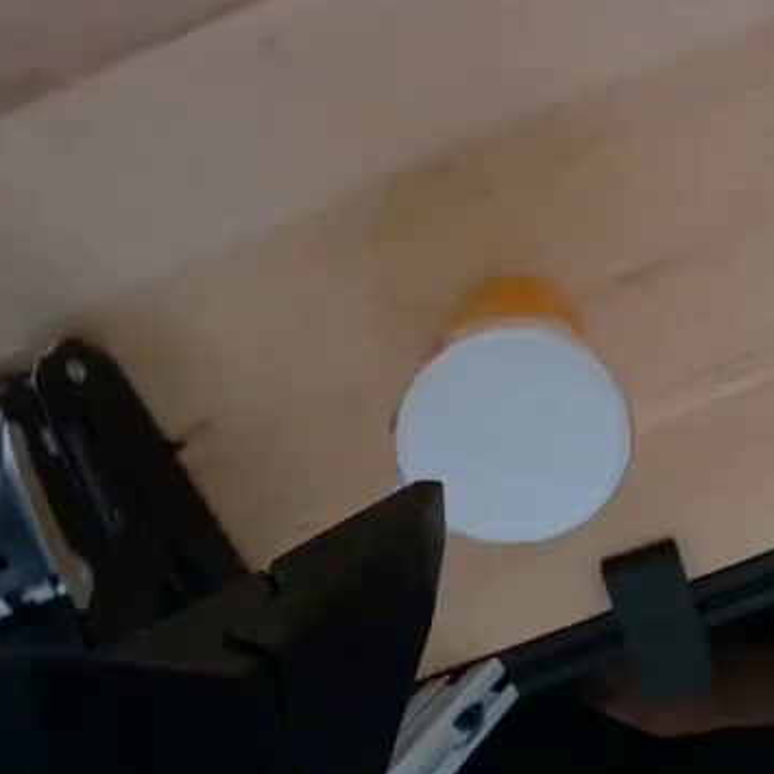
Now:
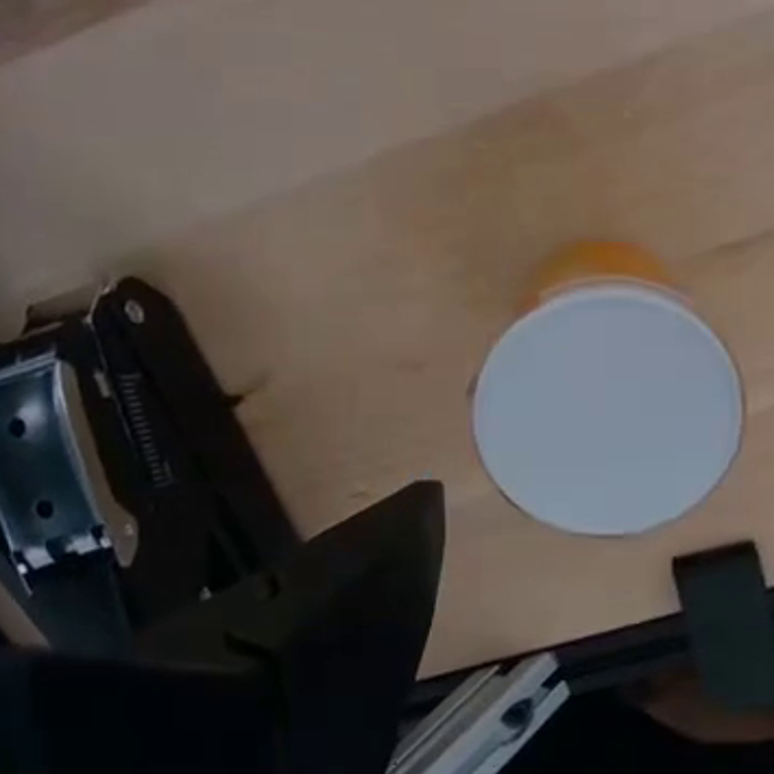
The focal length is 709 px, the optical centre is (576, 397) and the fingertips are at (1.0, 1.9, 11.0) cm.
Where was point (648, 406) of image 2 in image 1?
[544, 430]
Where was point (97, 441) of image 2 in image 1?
[48, 495]
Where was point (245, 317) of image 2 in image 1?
[183, 368]
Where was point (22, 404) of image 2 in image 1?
out of view
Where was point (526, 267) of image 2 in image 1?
[440, 306]
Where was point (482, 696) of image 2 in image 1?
[435, 704]
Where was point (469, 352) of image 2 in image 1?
[390, 390]
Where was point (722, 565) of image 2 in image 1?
[646, 563]
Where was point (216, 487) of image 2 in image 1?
[165, 529]
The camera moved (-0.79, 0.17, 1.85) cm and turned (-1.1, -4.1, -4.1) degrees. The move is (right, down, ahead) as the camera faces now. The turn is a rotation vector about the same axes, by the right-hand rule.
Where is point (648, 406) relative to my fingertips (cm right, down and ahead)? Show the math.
Same point in image 1: (544, 430)
Lens distortion: small
Without the rotation = (544, 430) rotated by (1.1, 4.1, 4.1) degrees = (593, 416)
Shift in x = 593 - 648 = -55 px
Pixels from centre = 593 - 576 = 17 px
Depth = (focal length * move right - pixels from centre * move ahead) / shift = (709 * (-0.79) - 17 * 1.85) / (-55) = (-560.11 - 31.45) / (-55) = -591.56 / (-55) = 10.8 cm
Right of the camera = (x - centre x) * depth / focal length = (648 - 576) * 10.8 / 709 = 1.1 cm
Down from the camera = (y - centre y) * depth / focal length = (406 - 397) * 10.8 / 709 = 0.1 cm
Offset = (right, down, depth) - fingertips = (1.1, 0.1, 10.8) - (1.0, 1.9, 11.0) = (0.1, -1.8, -0.2) cm
Would the fingertips close on that exact spot? maybe
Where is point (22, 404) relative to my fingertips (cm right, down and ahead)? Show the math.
Same point in image 1: out of view, so can't triangulate
Estimated depth ~ 14.1 cm
Right of the camera ~ -11.2 cm
Down from the camera ~ 0.1 cm
Offset = (right, down, depth) - fingertips = (-11.2, 0.1, 14.1) - (1.0, 1.9, 11.0) = (-12.2, -1.8, 3.1) cm
Would the fingertips close on that exact spot? no
